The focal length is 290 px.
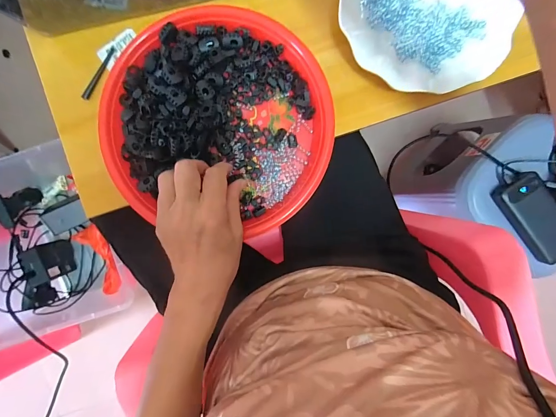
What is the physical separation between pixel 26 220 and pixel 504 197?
0.944 m

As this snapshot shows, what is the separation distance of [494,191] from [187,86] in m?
0.555

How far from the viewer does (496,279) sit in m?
0.351

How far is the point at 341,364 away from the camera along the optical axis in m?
0.233

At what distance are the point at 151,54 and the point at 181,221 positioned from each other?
0.185m

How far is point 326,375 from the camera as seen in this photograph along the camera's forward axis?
22.9 centimetres

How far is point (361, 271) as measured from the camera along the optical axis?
356 millimetres

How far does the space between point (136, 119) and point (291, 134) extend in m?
0.166

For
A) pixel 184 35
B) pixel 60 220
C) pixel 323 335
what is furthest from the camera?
pixel 60 220

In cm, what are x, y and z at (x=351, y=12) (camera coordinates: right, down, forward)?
(7.7, -20.8, 31.2)

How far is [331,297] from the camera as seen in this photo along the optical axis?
0.997 ft

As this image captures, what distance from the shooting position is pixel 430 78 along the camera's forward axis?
0.325 meters

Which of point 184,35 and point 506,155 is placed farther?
point 506,155

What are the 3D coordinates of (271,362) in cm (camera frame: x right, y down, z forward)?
(-0.7, 14.2, 27.7)

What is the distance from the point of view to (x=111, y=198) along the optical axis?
32.7 centimetres

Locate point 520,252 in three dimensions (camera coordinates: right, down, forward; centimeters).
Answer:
(26.4, 4.8, 34.5)

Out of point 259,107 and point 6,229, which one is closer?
point 259,107

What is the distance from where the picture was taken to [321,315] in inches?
11.60

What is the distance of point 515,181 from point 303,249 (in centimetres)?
38.8

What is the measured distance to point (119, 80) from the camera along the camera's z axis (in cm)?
29.5

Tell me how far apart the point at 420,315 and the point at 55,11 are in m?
0.473

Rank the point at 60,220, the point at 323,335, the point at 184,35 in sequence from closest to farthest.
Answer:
the point at 323,335 < the point at 184,35 < the point at 60,220
